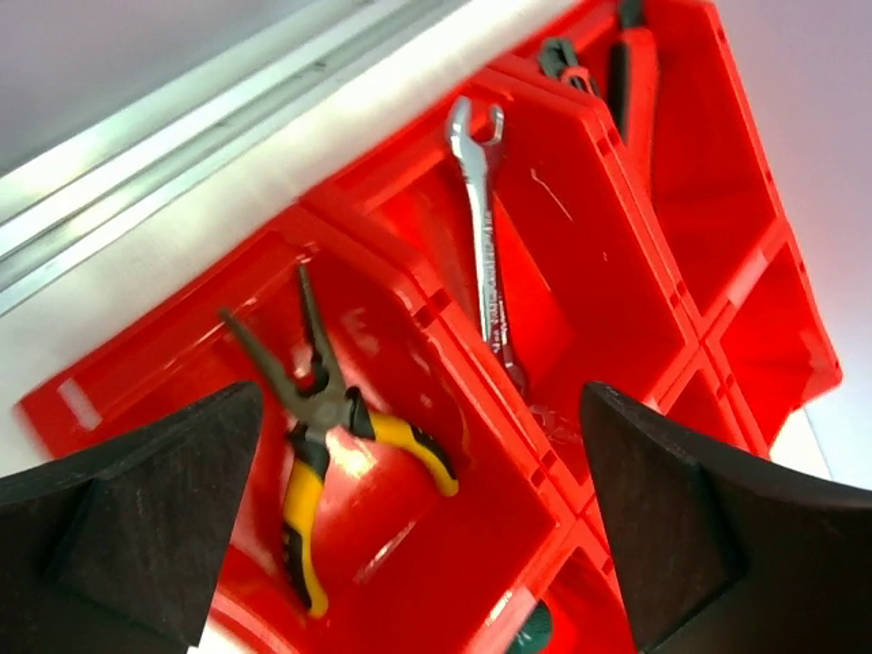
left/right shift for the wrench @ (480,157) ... 2.4 centimetres to the right
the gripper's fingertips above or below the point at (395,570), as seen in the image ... above
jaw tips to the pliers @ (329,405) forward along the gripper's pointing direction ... 3.0 centimetres
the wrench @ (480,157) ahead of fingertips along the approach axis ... 13.2 centimetres
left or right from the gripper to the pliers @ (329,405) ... left
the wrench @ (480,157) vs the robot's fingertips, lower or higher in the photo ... higher
